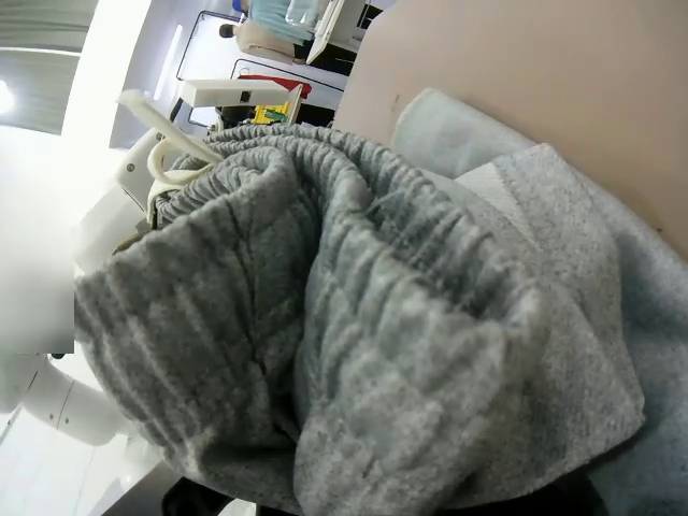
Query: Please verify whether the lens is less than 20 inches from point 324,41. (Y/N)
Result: N
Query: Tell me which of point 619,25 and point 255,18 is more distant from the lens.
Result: point 255,18
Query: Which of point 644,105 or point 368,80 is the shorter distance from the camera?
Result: point 644,105
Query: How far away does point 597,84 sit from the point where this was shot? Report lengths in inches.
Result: 5.0
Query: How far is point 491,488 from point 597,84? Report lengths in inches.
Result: 6.2
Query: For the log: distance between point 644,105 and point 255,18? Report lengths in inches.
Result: 148.0
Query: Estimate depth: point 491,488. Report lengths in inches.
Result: 2.6
